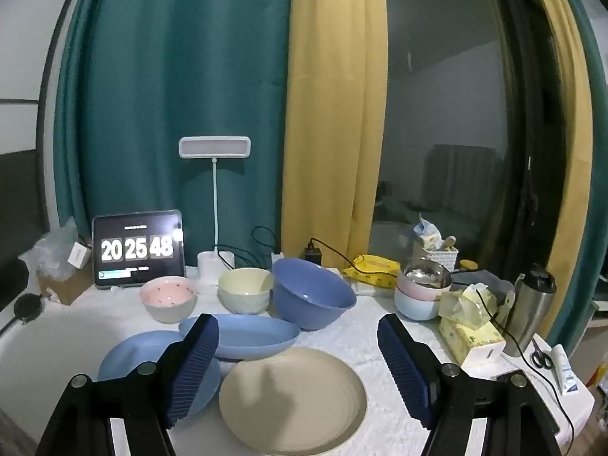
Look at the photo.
To reach the large blue bowl at (x=299, y=278), which way would the pink-lined bowl at (x=166, y=297) need to slide across the image, right or left?

right

The location of the large blue bowl at (x=299, y=278): how do I move the cream bowl at (x=243, y=287) there, using the camera's left/right, up/down and forward/back? A rough figure will do.

right 126 millimetres, up 28 millimetres, back 39 millimetres

Is a finger opening of 300 millimetres too small for the large blue bowl at (x=299, y=278)?

no

The pink-lined bowl at (x=166, y=297) needs to end up where the blue plate at (x=245, y=337) is; how far left/right, up/down and forward/back should it go by the camera's axes? A rough figure will do.

right 190 millimetres, down 53 millimetres, back 61 millimetres

